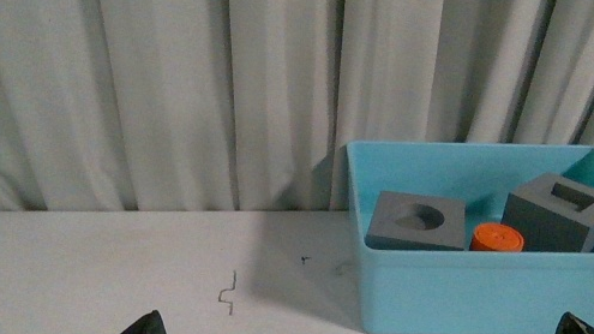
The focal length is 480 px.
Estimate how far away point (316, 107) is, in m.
0.560
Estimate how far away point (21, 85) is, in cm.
52.5
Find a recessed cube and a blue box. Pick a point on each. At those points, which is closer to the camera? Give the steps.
Recessed cube: pixel (408, 221), depth ≈ 48.5 cm
Blue box: pixel (531, 299), depth ≈ 42.5 cm
Depths: 42.5 < 48.5
Answer: blue box
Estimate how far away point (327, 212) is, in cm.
64.6
